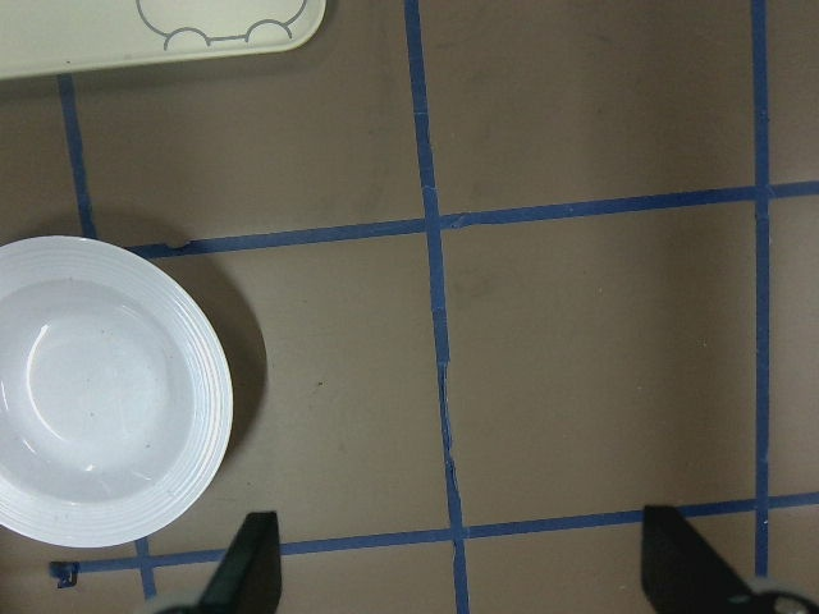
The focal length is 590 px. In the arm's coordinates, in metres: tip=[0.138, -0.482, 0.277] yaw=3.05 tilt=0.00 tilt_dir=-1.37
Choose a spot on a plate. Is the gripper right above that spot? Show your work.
Plate: pixel (118, 393)
Going straight down, the gripper lands at: (430, 351)
Error right in the picture ~ -0.230 m
Error up in the picture ~ -0.027 m
Picture right, in the arm's axes = (cos(yaw), sin(yaw)) = (cos(3.05), sin(3.05)) = (-0.996, 0.091)
Picture up, in the arm's axes = (-sin(yaw), cos(yaw)) = (-0.091, -0.996)
Move = error right * picture right + error up * picture up = -0.230 * (-0.996, 0.091) + (-0.027) * (-0.091, -0.996) = (0.232, 0.006) m
New position = tip + move = (0.138, -0.482) + (0.232, 0.006) = (0.370, -0.476) m
Distance to move = sqrt(0.232**2 + 0.006**2) = 0.232 m
Lined up (within 0.02 m)? 0.232 >= 0.02, so no
